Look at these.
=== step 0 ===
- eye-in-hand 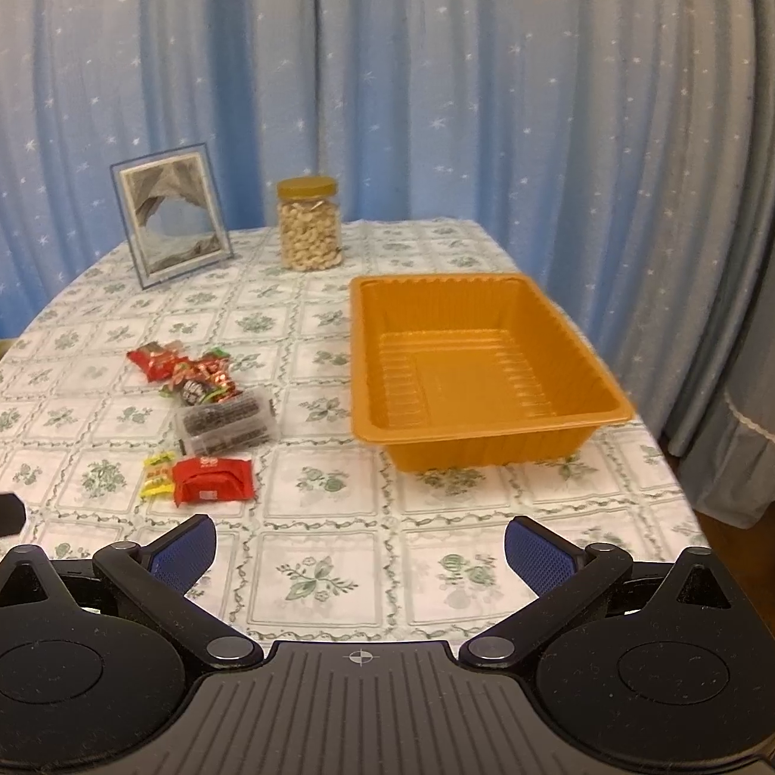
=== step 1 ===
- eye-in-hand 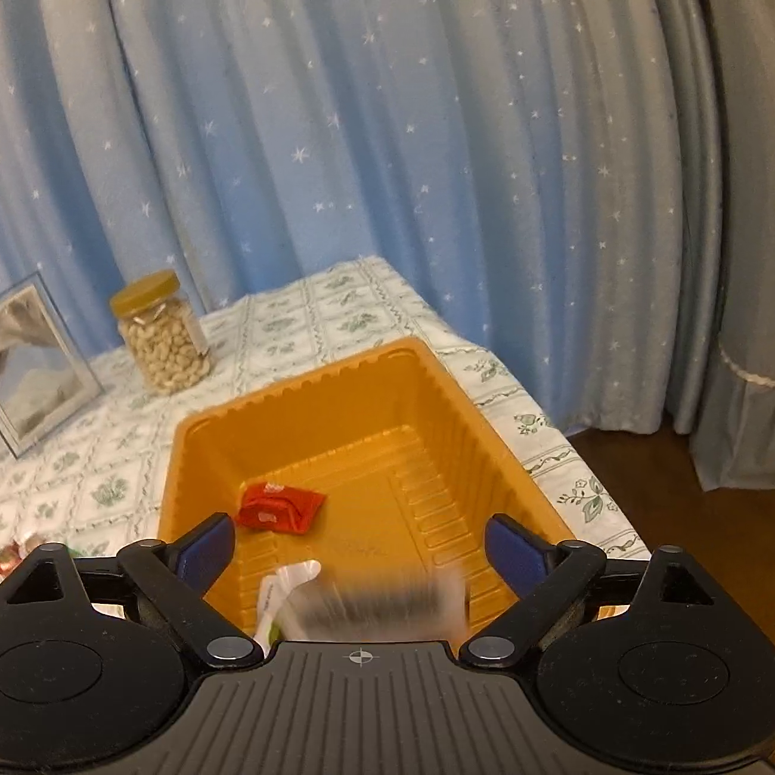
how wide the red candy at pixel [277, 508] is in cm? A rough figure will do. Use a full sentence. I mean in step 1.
The estimated width of the red candy at pixel [277, 508] is 3 centimeters.
